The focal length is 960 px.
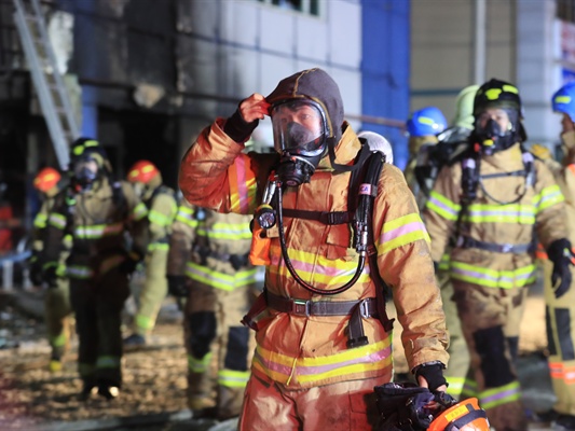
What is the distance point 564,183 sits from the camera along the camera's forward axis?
6.16 metres

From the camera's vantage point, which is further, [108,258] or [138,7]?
[138,7]

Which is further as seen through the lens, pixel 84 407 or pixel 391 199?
pixel 84 407

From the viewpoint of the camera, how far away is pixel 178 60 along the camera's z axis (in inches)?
613

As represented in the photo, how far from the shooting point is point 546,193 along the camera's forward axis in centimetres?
552

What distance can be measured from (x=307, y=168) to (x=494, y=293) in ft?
7.70

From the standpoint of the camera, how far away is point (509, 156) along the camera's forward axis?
5.46m

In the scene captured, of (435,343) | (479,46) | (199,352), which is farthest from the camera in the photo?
(479,46)

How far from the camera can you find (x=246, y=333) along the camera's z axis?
243 inches

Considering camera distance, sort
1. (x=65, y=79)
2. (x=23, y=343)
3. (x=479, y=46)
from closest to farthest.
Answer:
(x=23, y=343) → (x=65, y=79) → (x=479, y=46)

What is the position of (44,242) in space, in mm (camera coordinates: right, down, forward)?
(-1897, 215, 7525)

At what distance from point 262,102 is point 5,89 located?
10.3 metres

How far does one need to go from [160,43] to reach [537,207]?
10633 millimetres

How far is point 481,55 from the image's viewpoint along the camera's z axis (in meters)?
16.7

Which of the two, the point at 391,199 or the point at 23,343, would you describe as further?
the point at 23,343

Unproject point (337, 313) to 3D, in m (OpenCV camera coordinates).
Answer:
(0.18, 0.36, 3.51)

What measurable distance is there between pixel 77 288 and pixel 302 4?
1166 centimetres

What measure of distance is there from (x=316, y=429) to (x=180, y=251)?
333 centimetres

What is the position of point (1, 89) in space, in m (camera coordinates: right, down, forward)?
(-3.85, -1.69, 12.99)

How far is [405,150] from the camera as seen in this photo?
2076 centimetres

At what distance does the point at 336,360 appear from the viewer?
3.48 metres

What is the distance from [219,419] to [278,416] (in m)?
2.69

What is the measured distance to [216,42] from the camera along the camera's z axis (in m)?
16.1
